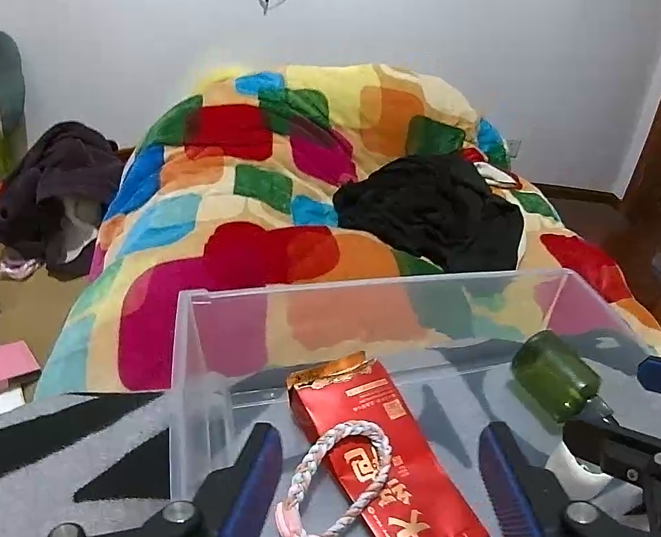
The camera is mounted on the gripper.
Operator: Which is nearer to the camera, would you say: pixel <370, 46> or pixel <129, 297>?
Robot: Pixel <129, 297>.
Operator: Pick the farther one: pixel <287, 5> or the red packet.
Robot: Pixel <287, 5>.
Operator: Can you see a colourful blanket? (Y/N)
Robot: Y.
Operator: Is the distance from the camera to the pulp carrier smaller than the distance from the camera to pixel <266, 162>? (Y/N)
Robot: Not in this picture.
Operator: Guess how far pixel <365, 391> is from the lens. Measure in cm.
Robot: About 21.9 centimetres.
